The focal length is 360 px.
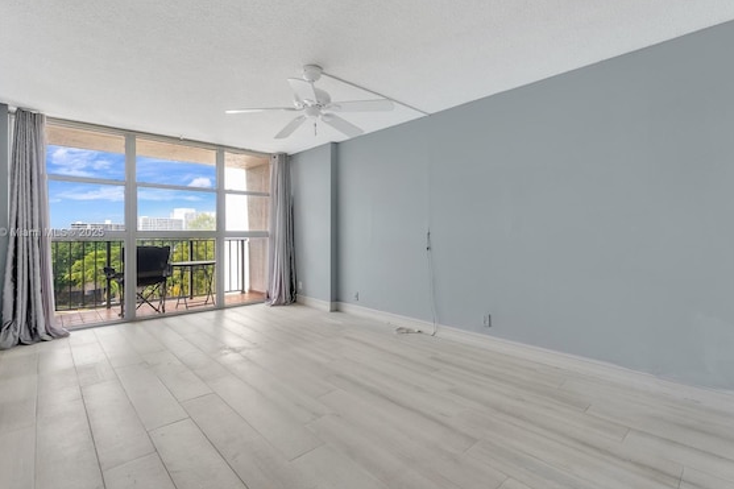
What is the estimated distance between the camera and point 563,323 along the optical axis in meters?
3.25

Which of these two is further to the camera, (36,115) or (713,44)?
(36,115)

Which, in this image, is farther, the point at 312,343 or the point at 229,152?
the point at 229,152

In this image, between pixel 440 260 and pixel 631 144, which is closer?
pixel 631 144

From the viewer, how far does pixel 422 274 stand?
14.5 ft

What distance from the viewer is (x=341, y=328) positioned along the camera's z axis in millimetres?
4497

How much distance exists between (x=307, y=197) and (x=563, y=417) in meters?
4.62

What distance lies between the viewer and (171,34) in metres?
2.44

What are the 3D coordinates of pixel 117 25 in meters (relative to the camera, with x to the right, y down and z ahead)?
(-1.68, -1.47, 2.32)

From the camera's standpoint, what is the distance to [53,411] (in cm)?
233

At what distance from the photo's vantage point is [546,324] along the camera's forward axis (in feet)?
11.0

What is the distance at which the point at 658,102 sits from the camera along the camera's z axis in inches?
107

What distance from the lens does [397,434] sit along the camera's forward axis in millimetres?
2130

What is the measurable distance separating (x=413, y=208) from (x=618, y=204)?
214 cm

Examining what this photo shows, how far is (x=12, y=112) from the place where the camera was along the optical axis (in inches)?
152

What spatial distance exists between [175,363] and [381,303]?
2.59 m

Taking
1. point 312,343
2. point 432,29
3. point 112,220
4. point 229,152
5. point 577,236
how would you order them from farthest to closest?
point 229,152, point 112,220, point 312,343, point 577,236, point 432,29

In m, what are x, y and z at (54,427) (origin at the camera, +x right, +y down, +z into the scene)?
(-1.88, 1.10, 2.14)

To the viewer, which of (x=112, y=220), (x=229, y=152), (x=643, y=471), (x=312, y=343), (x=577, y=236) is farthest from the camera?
(x=229, y=152)

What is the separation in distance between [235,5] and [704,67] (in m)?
3.22

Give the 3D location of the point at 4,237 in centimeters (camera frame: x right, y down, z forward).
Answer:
(-397, -7, 381)

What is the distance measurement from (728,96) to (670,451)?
7.58 ft

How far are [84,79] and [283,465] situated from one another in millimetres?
3601
